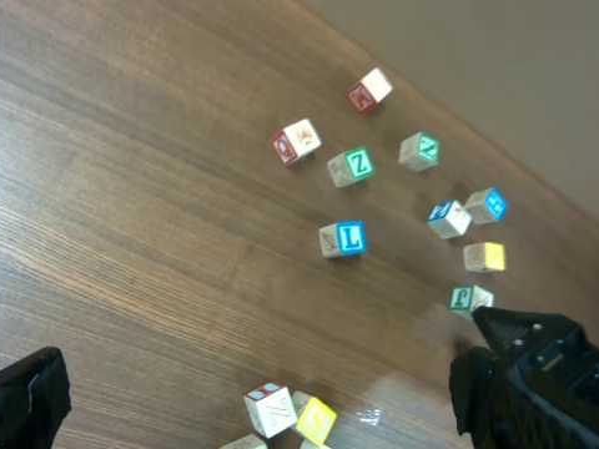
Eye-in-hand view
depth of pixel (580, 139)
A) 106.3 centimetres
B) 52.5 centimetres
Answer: B) 52.5 centimetres
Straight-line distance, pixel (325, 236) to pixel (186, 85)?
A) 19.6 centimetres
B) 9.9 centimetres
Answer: A) 19.6 centimetres
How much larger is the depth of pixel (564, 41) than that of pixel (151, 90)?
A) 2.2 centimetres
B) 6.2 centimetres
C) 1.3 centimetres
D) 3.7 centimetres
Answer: B) 6.2 centimetres
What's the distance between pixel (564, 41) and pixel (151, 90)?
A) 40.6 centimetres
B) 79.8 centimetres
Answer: A) 40.6 centimetres
